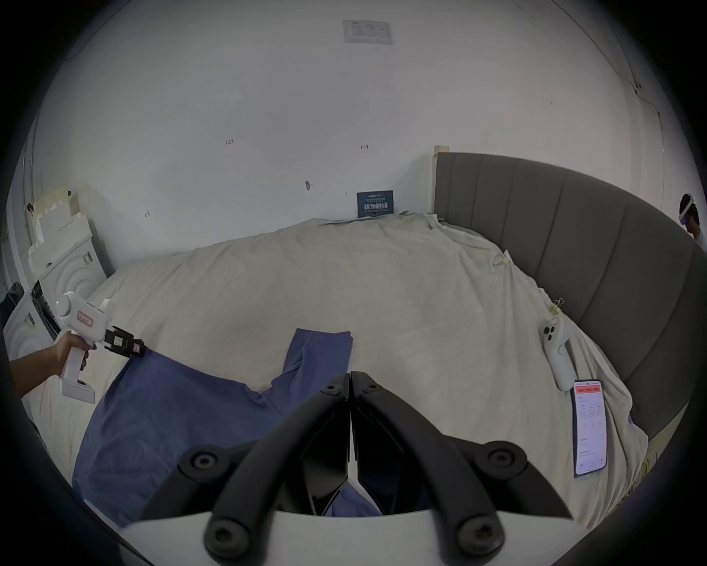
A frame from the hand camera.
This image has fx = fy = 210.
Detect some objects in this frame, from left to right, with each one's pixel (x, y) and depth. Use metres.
1. dark blue box: [376, 203], 0.956 m
2. beige bed sheet: [426, 308], 0.373 m

